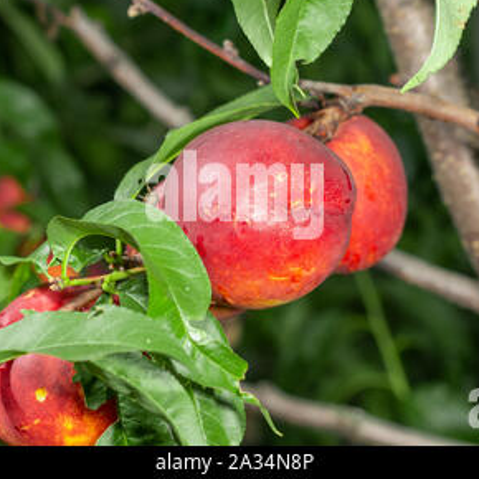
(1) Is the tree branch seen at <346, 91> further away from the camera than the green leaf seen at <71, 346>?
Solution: Yes.
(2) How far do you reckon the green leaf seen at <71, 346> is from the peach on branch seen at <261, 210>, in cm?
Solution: Approximately 8.5 cm.
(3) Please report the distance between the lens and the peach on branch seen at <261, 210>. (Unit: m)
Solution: Approximately 0.461 m.
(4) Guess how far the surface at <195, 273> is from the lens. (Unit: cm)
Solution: Approximately 44.1 cm.
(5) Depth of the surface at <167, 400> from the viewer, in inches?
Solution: Approximately 17.0 in.
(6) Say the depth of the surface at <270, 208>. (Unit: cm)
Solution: Approximately 46.1 cm.
